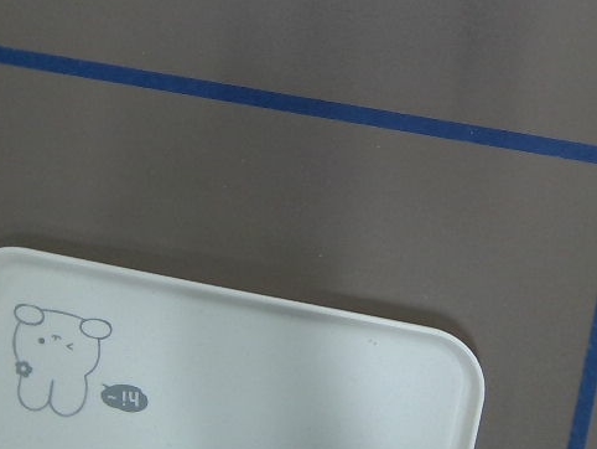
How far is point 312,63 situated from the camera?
1.075 ft

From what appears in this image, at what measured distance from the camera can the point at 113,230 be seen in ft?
1.139

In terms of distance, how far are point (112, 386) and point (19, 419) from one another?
0.203 feet

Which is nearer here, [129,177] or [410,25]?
[410,25]

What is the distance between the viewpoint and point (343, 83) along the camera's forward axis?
1.074 ft

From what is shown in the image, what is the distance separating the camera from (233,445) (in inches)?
13.84

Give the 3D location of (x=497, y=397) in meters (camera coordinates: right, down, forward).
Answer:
(0.117, 0.102, 0.338)

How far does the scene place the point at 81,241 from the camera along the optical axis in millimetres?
350

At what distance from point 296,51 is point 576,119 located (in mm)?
166

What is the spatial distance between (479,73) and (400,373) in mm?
180

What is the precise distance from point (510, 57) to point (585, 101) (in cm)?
4.9

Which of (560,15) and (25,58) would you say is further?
(25,58)

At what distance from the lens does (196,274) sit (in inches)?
13.62

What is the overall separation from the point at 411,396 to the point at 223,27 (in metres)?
0.242

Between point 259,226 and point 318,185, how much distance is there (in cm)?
4.3

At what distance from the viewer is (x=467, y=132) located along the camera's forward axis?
12.78 inches

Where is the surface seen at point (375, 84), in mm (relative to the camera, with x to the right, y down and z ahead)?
(45, -81, 326)

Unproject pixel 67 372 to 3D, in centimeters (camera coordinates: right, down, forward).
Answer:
(-13.9, 8.9, 35.5)

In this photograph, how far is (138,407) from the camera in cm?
35.4

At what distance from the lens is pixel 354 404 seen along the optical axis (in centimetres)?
34.3
